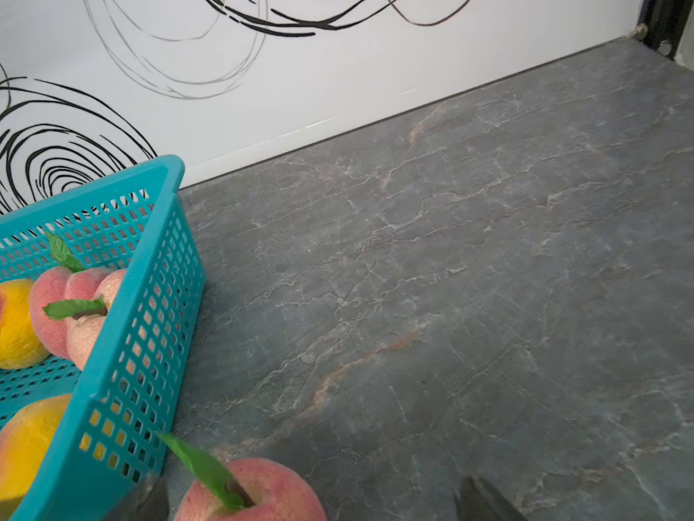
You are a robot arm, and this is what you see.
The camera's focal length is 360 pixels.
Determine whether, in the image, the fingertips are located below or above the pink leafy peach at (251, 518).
Above.
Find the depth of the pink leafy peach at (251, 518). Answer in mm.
143 millimeters.
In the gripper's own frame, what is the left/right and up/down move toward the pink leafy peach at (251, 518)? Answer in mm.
Left 26 millimeters; down 66 millimeters.
